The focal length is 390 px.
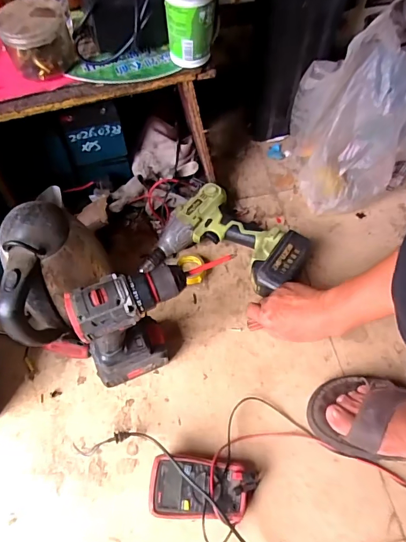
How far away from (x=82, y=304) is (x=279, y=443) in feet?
1.220

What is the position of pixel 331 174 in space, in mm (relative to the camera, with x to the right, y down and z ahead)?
(229, -172, 718)

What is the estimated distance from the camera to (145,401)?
61.7cm

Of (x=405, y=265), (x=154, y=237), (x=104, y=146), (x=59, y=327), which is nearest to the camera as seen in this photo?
(x=405, y=265)

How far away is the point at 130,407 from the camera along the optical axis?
0.612 m

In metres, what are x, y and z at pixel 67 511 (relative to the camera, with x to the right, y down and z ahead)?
(-0.193, 0.343, 0.547)

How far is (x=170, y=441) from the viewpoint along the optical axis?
0.589m

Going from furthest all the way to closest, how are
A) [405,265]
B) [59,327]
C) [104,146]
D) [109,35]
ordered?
[104,146], [59,327], [109,35], [405,265]

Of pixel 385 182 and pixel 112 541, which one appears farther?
pixel 385 182

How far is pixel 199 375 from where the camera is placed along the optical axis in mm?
637

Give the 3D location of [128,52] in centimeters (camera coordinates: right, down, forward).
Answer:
(-10.3, -30.0, 54.6)

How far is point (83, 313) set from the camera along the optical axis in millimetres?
422

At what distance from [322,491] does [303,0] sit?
0.739m

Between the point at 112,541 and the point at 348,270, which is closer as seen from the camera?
the point at 112,541

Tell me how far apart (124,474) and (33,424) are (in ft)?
0.536

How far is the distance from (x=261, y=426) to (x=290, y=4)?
651 millimetres

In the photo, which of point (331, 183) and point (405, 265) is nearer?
point (405, 265)

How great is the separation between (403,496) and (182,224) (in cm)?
53.3

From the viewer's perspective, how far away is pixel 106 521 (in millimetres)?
543

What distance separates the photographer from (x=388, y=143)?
693 mm

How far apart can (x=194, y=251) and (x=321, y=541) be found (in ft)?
1.588

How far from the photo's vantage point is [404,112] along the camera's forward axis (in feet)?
2.117

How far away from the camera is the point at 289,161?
847 millimetres
